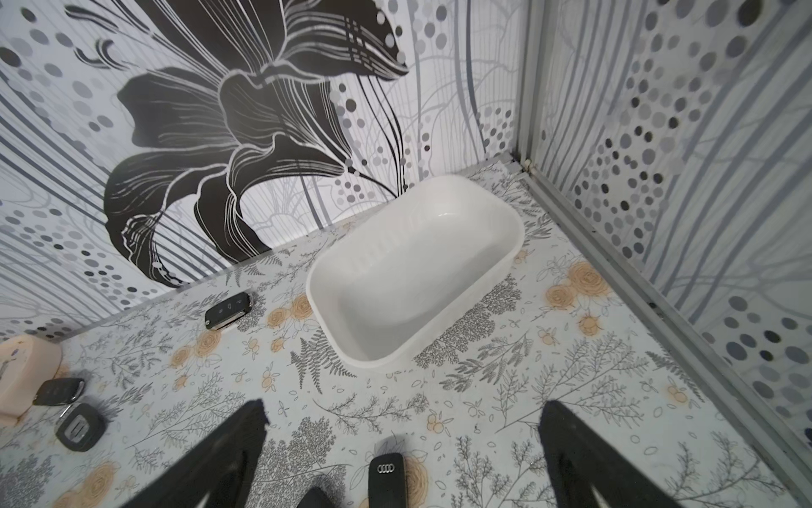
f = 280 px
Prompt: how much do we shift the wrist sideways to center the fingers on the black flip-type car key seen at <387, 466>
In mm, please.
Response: Just about 14 mm left.

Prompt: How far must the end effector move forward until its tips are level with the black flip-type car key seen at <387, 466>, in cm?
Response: Approx. 8.7 cm.

